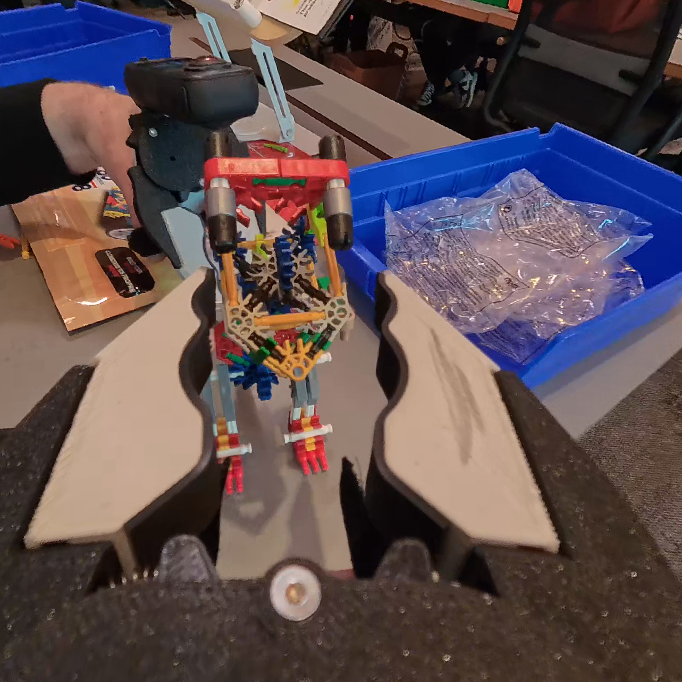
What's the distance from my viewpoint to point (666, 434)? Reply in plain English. Relative to the camera, point (666, 434) sits at a depth of 1.279 m.
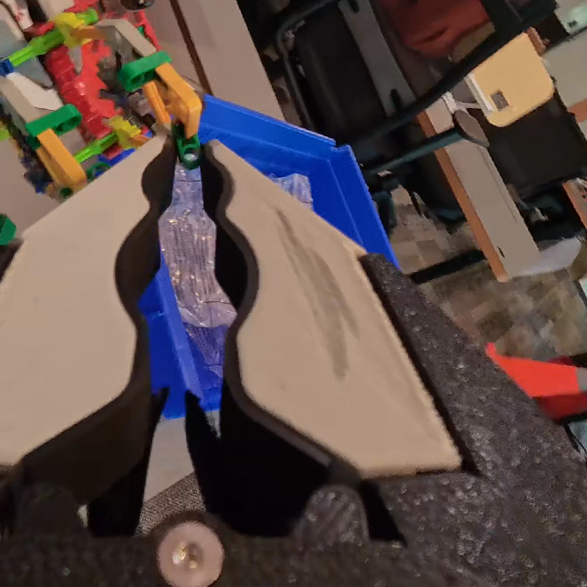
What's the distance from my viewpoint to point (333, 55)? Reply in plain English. Relative to the camera, point (333, 55) sits at a depth of 1.562 m.
